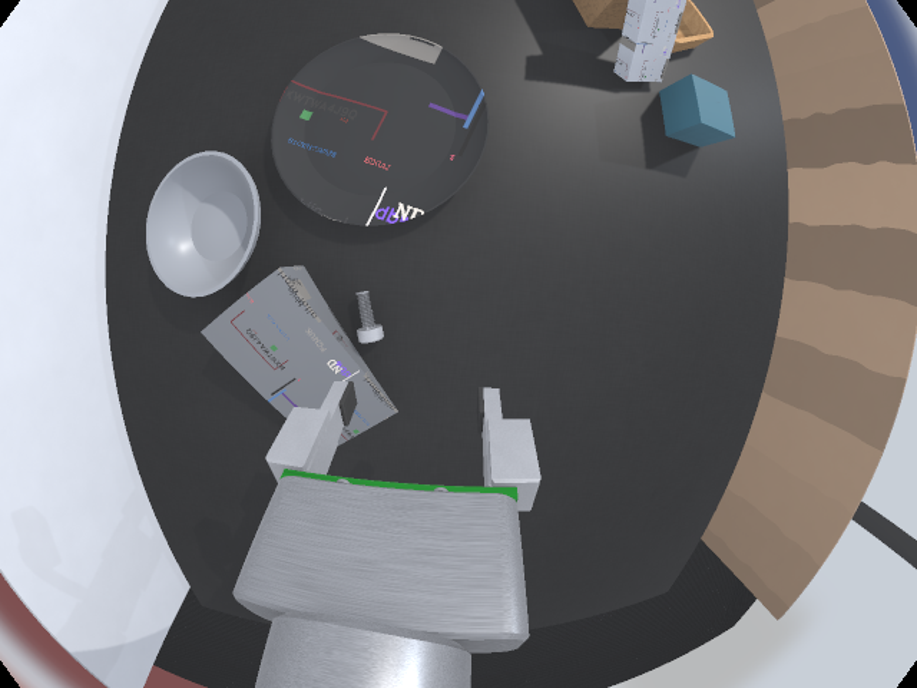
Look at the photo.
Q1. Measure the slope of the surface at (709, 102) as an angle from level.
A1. Roughly 0°.

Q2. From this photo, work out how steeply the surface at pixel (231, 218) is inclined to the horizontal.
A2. Roughly 0°.

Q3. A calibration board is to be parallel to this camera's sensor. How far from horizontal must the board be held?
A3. Roughly 16°.

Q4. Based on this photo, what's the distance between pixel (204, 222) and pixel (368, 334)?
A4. Roughly 170 mm.

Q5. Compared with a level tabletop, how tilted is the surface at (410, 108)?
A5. Roughly 0°.

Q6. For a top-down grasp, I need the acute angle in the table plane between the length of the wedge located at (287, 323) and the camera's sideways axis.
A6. Roughly 60°.

